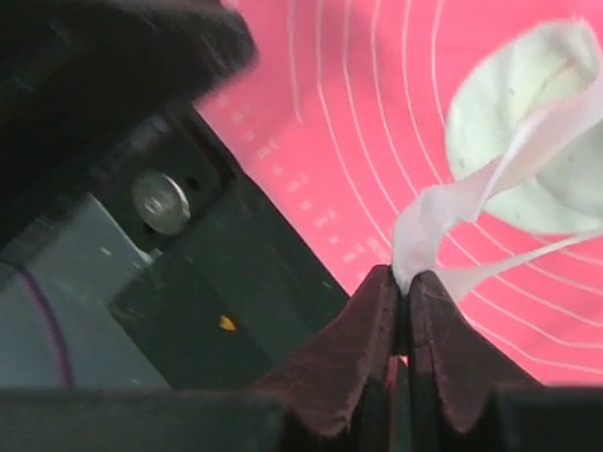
depth of the spot at pixel column 233, row 242
Measure in inches. Roughly is fine. Just the number.

12

Give an estimate of the distance between the spot at pixel column 526, row 262 and the spot at pixel column 114, row 259. Measure in inches. Roughly is fine. Just the number.

8

Is the spot at pixel column 564, row 50 nearer the camera than the spot at pixel column 440, row 363, or is it the reverse?

spot at pixel column 440, row 363

Is the spot at pixel column 575, row 173 or is the spot at pixel column 114, row 259 the farther one from the camera?

spot at pixel column 114, row 259

Depth to the spot at pixel column 127, row 266, please. Measure in inches. Roughly is fine. Just the number.

14

Range to the spot at pixel column 526, row 262? Measure in inches. Roughly is fine. Just the number.

10

What is the Euclidean distance between the spot at pixel column 127, row 266 and the spot at pixel column 233, row 242? Measure in inches. Roughly is fine. Just the number.

3

What distance separates the spot at pixel column 440, row 363 from the spot at pixel column 564, row 50? Measure in inches. Roughly is fine. Just the number.

6

